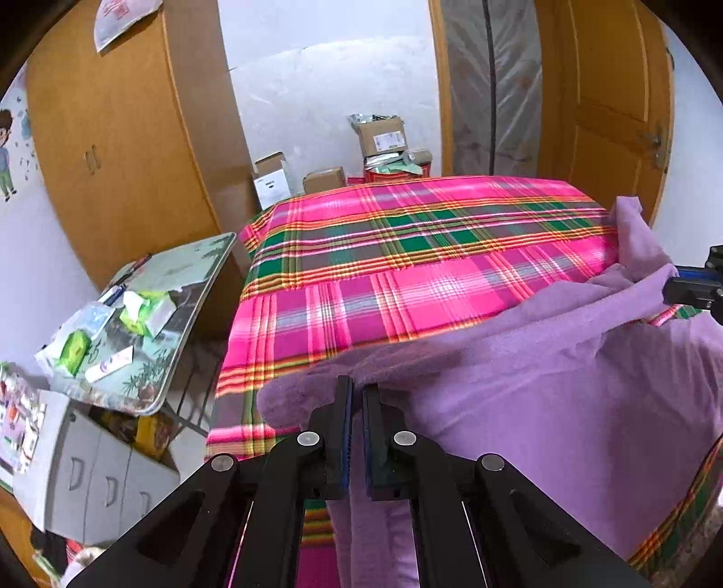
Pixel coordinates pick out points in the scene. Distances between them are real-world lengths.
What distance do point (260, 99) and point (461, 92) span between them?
3.622ft

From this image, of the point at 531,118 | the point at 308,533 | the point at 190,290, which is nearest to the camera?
the point at 308,533

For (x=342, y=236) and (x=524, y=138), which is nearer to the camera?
(x=342, y=236)

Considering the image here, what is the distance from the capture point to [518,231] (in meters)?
0.379

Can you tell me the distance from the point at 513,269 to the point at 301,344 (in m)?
0.271

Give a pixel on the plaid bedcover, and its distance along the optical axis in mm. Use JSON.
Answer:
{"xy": [429, 253], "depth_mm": 354}

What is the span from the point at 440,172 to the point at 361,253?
3.937ft

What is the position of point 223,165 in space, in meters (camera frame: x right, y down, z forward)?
(-0.522, -0.556, 0.866)

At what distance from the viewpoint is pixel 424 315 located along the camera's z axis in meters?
0.280

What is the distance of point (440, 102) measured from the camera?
3.348 ft

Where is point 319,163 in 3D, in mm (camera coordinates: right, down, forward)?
(-201, -722, 1225)

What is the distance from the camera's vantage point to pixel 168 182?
0.677 m

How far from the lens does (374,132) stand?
103.5 centimetres

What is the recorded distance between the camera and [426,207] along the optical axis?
0.457 m

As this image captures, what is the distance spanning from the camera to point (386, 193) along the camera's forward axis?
51.6 centimetres

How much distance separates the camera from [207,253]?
708mm

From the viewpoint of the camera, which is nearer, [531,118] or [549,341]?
[549,341]

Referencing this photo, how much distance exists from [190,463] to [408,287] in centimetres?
105.9
